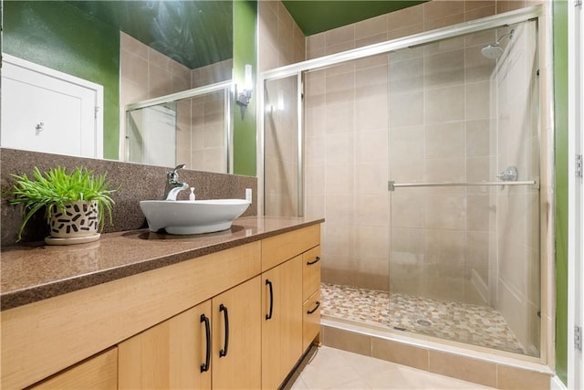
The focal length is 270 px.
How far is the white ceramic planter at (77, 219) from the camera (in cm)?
74.9
